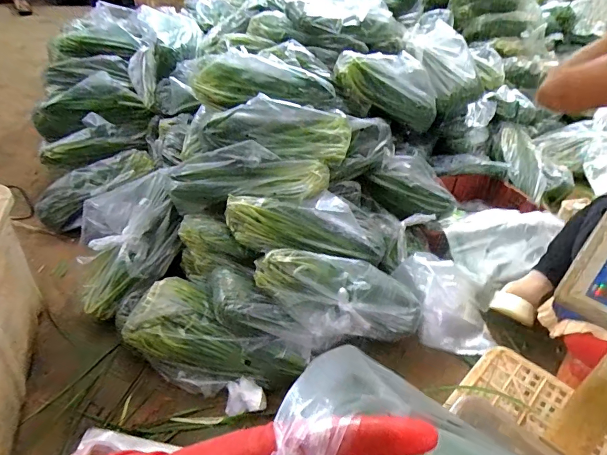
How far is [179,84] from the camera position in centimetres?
121.6

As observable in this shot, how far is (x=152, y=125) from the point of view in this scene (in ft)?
4.53

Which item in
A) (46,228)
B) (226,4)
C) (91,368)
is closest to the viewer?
(91,368)

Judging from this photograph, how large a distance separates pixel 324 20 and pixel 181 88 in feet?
1.76

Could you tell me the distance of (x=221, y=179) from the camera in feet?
3.25

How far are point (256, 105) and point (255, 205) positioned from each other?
27.1 cm

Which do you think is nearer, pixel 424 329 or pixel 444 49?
pixel 424 329

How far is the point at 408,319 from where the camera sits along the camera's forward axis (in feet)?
3.03

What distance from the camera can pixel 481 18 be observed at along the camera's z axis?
1959 millimetres

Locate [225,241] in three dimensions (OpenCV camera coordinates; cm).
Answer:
(-19.3, 3.6, 96.7)

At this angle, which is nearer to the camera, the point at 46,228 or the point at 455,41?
the point at 46,228

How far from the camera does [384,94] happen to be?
4.155ft

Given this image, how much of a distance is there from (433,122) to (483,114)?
11.26 inches

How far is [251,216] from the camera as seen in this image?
2.971 feet

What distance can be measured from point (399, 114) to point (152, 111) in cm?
92.7

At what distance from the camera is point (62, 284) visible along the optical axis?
1.10m

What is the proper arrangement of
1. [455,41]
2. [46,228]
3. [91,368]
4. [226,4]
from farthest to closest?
[226,4]
[455,41]
[46,228]
[91,368]

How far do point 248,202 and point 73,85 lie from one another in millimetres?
966

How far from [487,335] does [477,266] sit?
196mm

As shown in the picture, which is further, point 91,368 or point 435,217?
point 435,217

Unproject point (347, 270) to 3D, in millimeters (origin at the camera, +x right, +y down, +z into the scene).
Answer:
(98, 96, 871)

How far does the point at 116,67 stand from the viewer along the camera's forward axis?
157.0 centimetres

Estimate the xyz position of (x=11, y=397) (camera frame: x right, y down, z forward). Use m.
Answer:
(-0.515, 0.300, 0.684)
